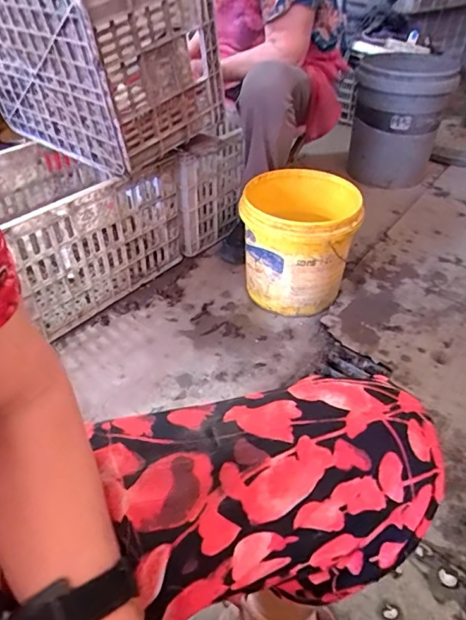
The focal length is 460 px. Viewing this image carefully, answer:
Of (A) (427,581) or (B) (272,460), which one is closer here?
(B) (272,460)

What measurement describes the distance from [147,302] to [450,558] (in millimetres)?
814

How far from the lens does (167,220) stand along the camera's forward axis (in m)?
1.21

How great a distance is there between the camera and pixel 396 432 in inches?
11.36

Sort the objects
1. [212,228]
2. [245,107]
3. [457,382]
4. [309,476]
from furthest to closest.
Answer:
1. [212,228]
2. [245,107]
3. [457,382]
4. [309,476]

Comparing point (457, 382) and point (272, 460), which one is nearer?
point (272, 460)

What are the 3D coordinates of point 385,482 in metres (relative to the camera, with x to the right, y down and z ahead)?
(0.092, 0.104, 0.282)

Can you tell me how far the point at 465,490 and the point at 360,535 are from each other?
1.889ft

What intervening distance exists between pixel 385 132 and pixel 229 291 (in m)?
0.83

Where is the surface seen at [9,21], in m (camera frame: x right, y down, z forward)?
(-0.447, -0.578, 0.912)

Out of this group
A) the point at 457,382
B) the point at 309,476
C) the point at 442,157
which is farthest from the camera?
the point at 442,157

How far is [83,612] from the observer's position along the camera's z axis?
0.24 meters

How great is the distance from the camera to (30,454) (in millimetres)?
273

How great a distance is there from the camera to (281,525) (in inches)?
11.21

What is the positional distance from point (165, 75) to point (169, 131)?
0.11 meters

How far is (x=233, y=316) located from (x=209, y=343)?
10.6 centimetres

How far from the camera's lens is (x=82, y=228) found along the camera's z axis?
99.2 centimetres

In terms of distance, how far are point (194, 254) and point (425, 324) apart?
0.64 metres

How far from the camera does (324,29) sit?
4.269 ft

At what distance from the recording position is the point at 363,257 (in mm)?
1314

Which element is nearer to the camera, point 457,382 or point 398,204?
point 457,382

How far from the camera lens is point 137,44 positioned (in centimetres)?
84.6

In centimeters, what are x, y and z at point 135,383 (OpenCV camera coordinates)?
(-20.5, 15.5, 96.9)
